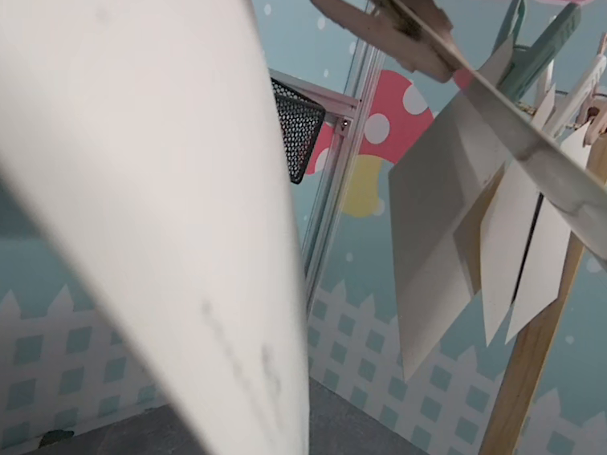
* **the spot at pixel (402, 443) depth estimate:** 807 millimeters
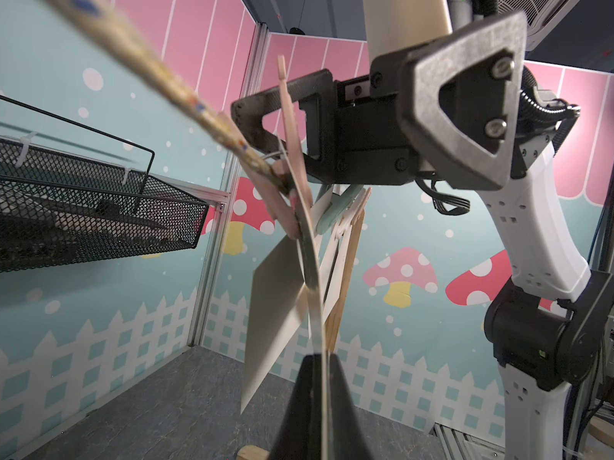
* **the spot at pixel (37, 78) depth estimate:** 358 millimeters
